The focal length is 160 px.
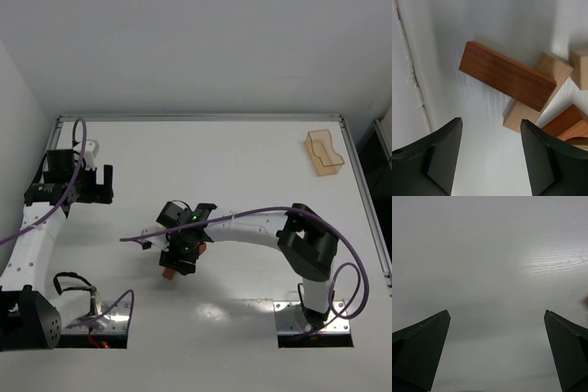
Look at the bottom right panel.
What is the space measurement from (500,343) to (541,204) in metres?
0.283

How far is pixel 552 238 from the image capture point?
0.973 feet

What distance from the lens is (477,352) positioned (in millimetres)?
334

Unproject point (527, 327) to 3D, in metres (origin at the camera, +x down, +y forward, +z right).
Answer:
(0.067, 0.321, 0.077)

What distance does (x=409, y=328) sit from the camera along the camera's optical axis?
0.104 metres

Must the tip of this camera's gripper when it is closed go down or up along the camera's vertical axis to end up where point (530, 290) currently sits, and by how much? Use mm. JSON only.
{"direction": "up", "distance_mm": 25}

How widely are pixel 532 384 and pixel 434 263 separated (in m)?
0.322

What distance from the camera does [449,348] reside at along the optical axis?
0.337m

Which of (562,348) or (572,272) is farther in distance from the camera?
(572,272)

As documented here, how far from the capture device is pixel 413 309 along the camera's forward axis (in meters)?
0.331

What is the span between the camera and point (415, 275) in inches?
12.71

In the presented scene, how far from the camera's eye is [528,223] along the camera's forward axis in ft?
0.973

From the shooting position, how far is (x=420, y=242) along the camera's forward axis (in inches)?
12.38

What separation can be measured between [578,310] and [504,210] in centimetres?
24.3

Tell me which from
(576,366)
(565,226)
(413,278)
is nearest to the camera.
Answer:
(576,366)

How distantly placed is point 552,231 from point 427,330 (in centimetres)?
28.4

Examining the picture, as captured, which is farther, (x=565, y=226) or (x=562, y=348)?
(x=565, y=226)

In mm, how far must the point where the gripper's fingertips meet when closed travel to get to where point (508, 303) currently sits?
171

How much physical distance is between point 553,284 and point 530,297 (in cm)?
5.1

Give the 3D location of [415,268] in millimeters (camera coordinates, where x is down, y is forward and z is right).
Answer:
(-49, 321, -144)

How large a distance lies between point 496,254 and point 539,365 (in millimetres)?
246

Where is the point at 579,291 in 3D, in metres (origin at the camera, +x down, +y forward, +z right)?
(-0.005, 0.305, 0.178)

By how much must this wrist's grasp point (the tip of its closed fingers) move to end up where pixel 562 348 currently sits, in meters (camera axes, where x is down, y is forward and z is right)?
(0.017, -0.047, 0.042)

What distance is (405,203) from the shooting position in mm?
308

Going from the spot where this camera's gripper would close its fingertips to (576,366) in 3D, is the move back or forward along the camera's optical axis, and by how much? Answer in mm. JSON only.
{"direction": "back", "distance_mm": 67}

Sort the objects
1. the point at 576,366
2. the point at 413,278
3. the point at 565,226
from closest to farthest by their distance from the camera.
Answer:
1. the point at 576,366
2. the point at 565,226
3. the point at 413,278

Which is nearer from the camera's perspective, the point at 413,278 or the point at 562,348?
the point at 562,348
